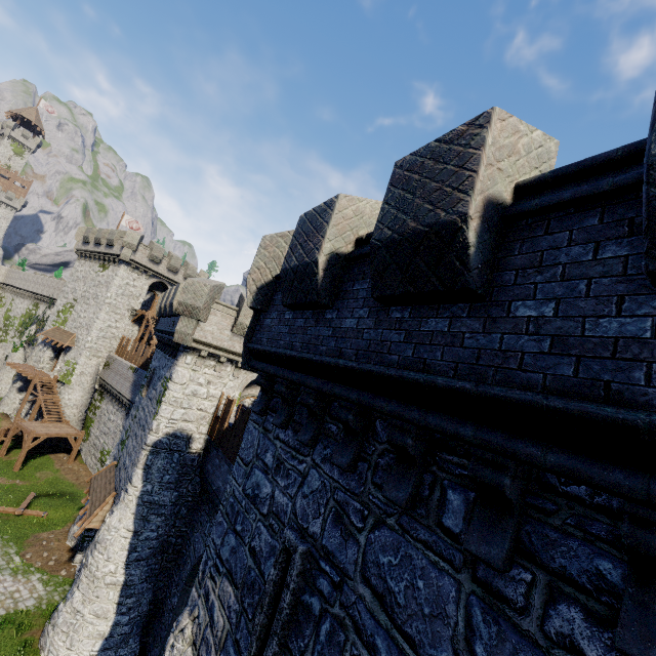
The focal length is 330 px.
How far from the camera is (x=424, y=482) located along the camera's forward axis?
345cm

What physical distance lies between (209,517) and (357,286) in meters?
14.7

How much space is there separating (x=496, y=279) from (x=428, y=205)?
3.32 feet

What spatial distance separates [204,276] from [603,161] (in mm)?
45857

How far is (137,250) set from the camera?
1419 inches

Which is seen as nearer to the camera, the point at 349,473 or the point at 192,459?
the point at 349,473

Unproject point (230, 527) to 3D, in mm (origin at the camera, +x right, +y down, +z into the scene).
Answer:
(-1903, 3875, 6375)

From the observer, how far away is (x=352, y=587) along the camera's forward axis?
3709mm

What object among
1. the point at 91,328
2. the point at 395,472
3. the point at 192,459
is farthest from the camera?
the point at 91,328

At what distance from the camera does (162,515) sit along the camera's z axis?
15.5 m

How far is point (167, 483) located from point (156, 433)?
248 centimetres

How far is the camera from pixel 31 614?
15312 mm

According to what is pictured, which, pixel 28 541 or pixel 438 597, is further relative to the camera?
pixel 28 541

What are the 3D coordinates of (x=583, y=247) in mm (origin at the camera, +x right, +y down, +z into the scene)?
(1974, -621, 2531)

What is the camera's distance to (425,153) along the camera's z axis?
12.2ft

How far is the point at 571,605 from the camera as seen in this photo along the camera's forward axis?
2262mm

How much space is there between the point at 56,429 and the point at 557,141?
38.6 metres

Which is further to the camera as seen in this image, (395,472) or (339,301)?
(339,301)

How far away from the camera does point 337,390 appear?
176 inches

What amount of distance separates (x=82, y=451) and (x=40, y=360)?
484 inches

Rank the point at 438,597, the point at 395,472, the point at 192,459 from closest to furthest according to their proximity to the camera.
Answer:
the point at 438,597 < the point at 395,472 < the point at 192,459

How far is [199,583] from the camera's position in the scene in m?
6.58

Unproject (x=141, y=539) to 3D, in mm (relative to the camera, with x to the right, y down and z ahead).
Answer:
(-8446, 9609, 14891)
